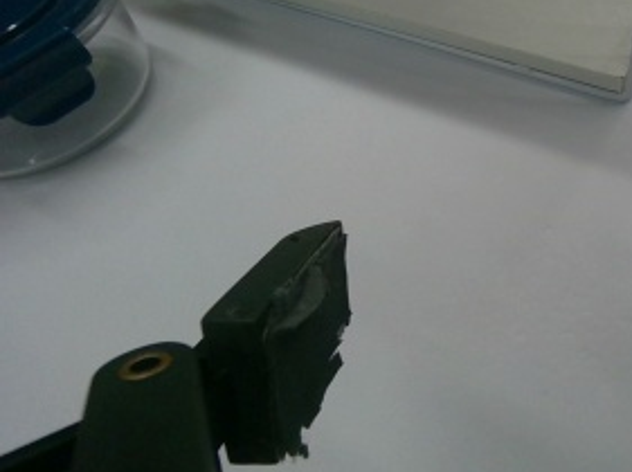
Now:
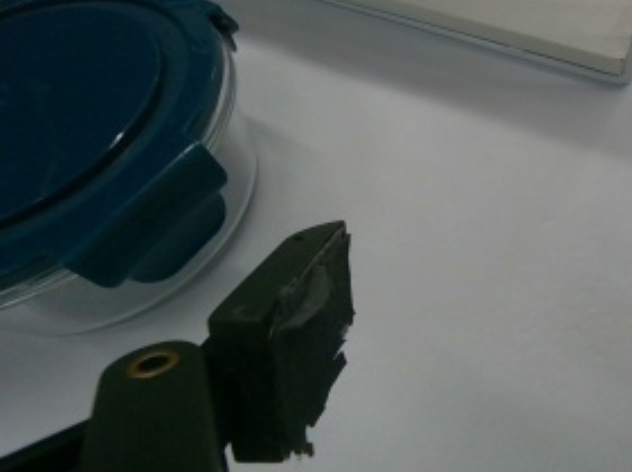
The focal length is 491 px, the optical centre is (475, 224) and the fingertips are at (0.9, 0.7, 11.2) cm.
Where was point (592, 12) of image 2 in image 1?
[596, 33]
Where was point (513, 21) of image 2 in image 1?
[520, 41]
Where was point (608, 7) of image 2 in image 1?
[611, 29]
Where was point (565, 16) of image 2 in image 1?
[569, 37]
